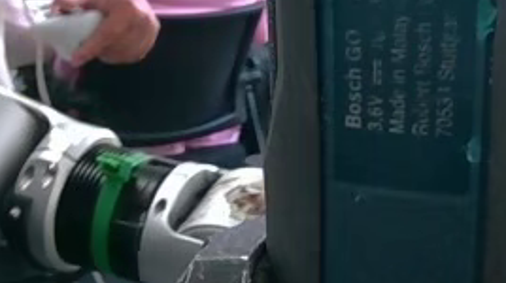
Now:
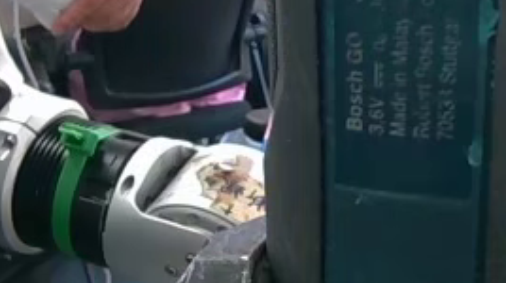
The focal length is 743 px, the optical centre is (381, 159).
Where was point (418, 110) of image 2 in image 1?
moved
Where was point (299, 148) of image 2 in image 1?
on the gripper
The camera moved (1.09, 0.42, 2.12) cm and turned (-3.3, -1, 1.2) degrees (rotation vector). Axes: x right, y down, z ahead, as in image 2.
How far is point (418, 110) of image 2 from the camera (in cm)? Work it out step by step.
Match in image 1: it moved, so can't triangulate
Estimated depth ≈ 6.3 cm
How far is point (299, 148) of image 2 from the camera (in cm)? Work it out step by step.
Match in image 1: it moves with the camera, so can't triangulate
Estimated depth ≈ 6.8 cm
